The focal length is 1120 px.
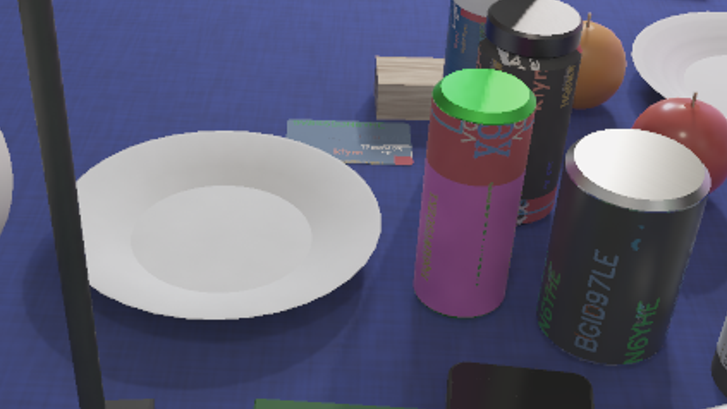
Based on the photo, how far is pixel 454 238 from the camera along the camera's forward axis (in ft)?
1.94

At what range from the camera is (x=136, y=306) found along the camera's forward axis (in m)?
0.59

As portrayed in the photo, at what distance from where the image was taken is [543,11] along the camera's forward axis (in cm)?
65.1

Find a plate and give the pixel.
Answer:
(224,224)

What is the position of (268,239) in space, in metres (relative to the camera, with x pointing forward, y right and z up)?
(0.673, -0.057, -0.021)

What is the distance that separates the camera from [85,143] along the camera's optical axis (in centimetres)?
75.6

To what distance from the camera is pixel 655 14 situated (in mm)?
971

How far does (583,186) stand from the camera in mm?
551

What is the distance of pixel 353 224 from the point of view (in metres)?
0.67

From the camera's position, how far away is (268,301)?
60.9 cm
